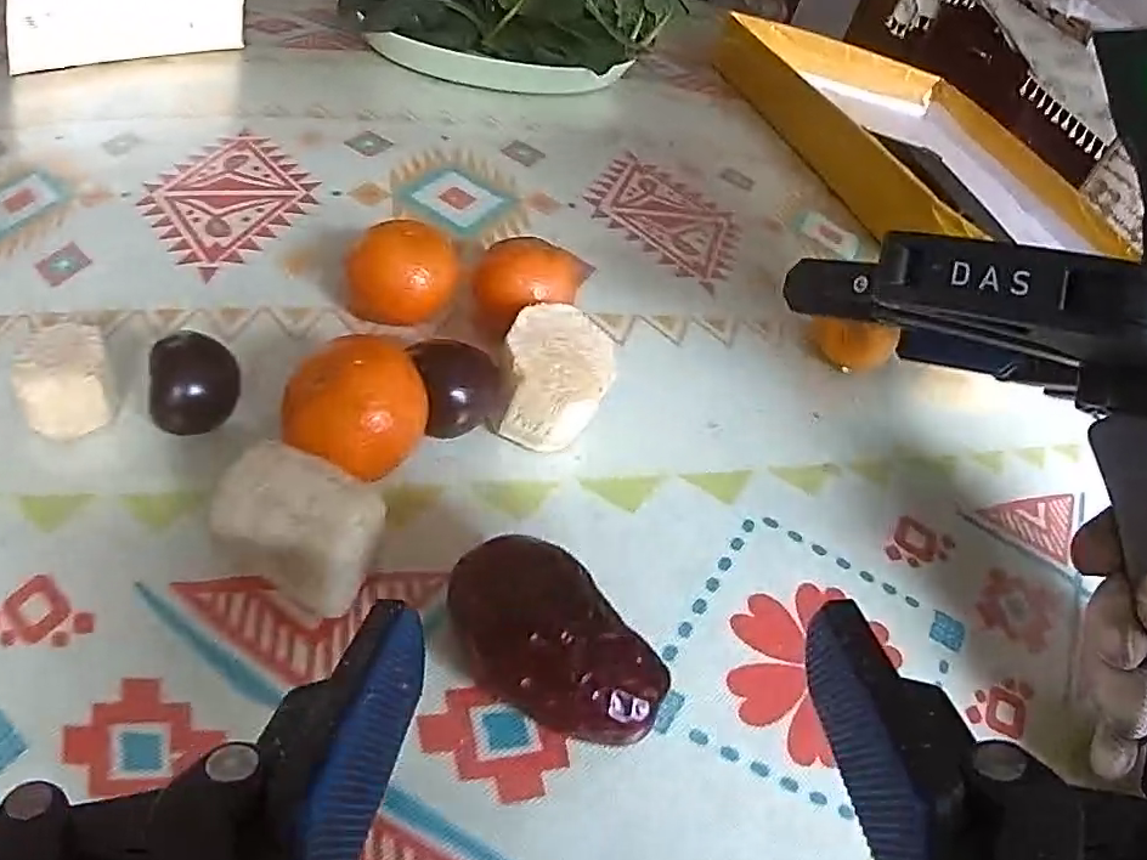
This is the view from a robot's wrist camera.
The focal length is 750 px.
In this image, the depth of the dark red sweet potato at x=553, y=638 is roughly 13.8 cm.
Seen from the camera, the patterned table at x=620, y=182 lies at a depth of 32.9 cm.
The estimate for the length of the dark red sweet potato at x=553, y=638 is 5.0 cm.
